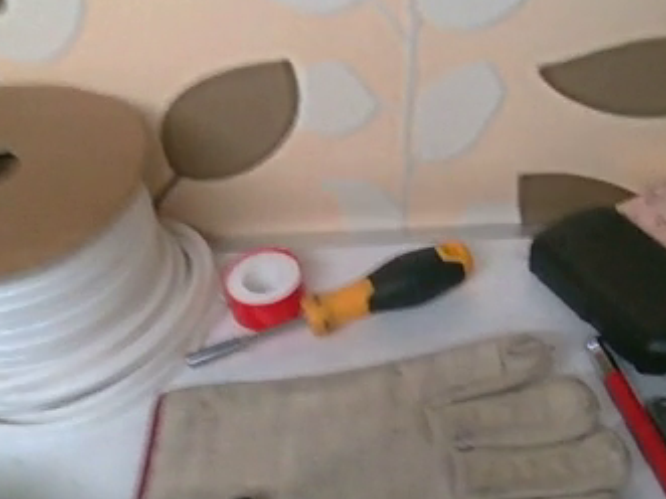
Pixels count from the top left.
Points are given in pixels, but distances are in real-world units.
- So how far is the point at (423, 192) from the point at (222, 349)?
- About 180 millimeters, straight-line.
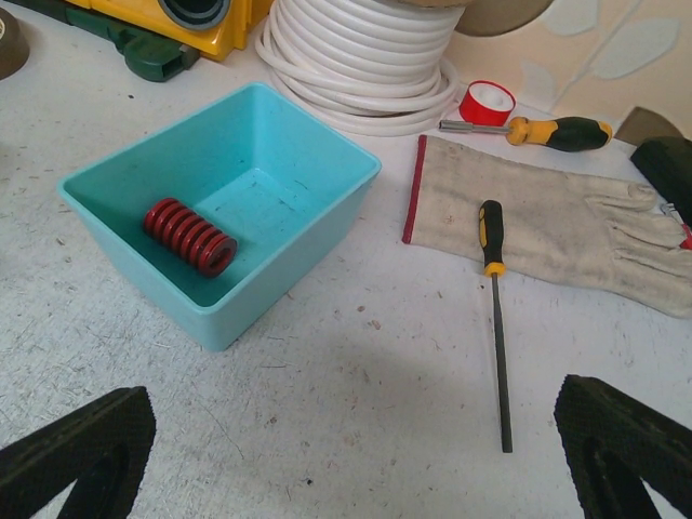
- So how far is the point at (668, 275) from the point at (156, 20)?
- About 473 millimeters, straight-line.
